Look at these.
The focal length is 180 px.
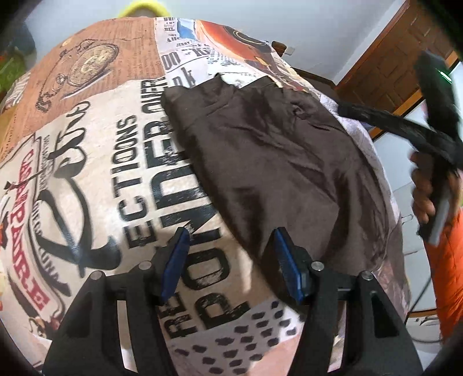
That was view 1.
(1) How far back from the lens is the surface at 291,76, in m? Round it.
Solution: 0.40m
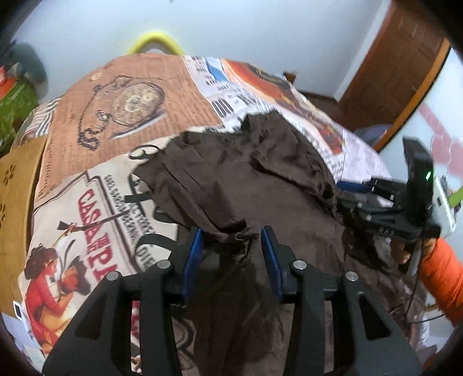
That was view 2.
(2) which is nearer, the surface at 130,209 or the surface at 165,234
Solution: The surface at 165,234
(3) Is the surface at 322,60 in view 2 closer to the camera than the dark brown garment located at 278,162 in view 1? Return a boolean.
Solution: False
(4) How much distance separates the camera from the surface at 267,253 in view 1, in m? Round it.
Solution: 0.12m
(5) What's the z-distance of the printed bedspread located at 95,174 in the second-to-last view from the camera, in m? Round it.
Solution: 0.11m
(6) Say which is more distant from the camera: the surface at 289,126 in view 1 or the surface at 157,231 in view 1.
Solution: The surface at 289,126 in view 1
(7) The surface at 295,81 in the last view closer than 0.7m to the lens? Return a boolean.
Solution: False
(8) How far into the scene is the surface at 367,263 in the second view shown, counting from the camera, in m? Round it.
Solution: 0.19m
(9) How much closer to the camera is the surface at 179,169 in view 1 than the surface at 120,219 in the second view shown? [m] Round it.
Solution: 0.06m
